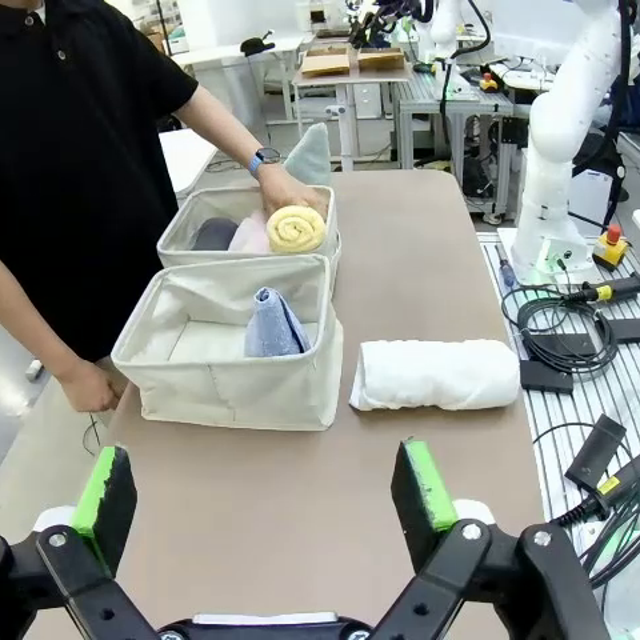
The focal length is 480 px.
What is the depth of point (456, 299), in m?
0.763
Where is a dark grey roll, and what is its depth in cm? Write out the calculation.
Pixel: (215, 236)
Endpoints: (196, 234), (235, 234)
Apparent size = 235 − 196 = 39 px
Physical size ≈ 7.6 cm
Depth = focal length × physical size ÷ apparent size = 480 × 7.6 ÷ 39 = 93.5 cm
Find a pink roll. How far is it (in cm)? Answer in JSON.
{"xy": [250, 236], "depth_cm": 84.5}
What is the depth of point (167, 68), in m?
0.823
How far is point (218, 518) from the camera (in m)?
0.550
